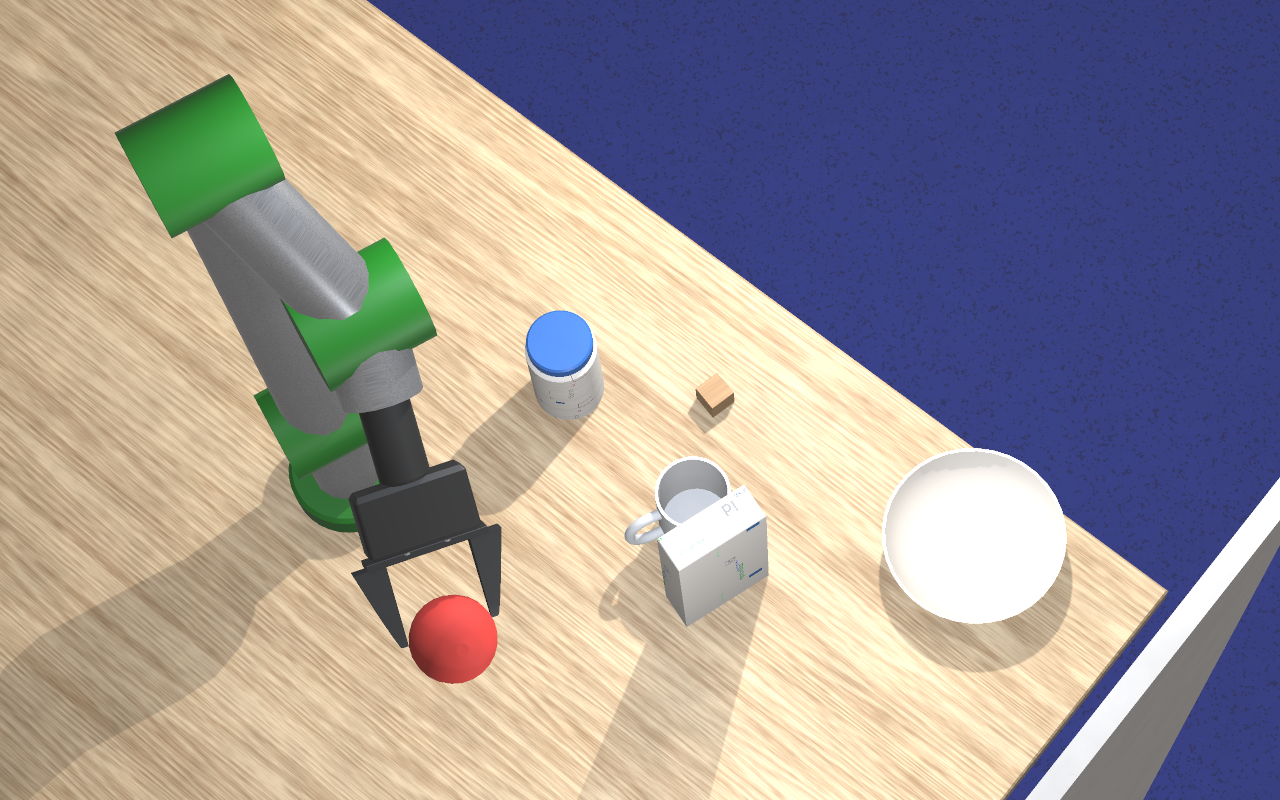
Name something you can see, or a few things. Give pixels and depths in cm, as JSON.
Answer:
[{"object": "jar", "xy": [564, 365], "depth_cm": 258.0}, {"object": "cube", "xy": [715, 395], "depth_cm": 267.1}]

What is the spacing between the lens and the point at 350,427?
97.94 inches

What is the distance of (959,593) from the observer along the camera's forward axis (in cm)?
261.1

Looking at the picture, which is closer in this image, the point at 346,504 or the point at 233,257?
the point at 233,257

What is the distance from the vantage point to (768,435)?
2.682 metres

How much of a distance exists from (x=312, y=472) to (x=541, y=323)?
0.258m

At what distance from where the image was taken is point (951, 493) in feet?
8.672

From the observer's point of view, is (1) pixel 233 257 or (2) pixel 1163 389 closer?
(1) pixel 233 257

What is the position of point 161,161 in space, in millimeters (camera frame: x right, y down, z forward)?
(-342, -170, 1996)

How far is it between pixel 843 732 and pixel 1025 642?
0.624 ft

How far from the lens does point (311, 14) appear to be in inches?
112.91

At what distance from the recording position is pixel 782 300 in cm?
357.7

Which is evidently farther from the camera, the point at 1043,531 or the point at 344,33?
the point at 344,33

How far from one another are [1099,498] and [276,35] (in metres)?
1.222

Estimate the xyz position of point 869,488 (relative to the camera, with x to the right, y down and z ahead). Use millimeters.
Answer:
(218, 84, 2658)

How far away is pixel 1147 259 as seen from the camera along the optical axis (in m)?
3.569

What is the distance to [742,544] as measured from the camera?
2494mm

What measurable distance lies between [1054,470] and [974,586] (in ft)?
2.924
